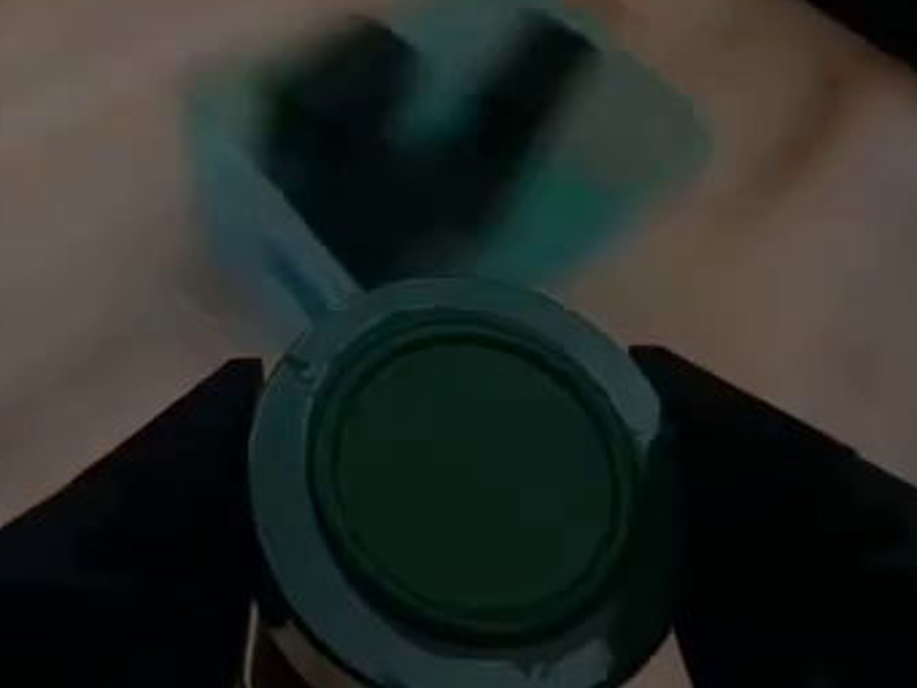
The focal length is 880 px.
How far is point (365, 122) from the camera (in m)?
0.314
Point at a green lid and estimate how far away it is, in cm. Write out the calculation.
Pixel: (470, 438)
Edge pixels: (434, 628), (510, 325)
Span in the image = √((510 - 434)² + (628 - 325)²) = 312 px
Actual span ≈ 3.3 cm
Depth = focal length × actual span / span in the image = 880 × 3.3 / 312 = 9.3 cm
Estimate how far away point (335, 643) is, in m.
0.079
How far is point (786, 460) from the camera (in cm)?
7.5
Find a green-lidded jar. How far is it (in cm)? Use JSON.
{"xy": [465, 503], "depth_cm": 8.7}
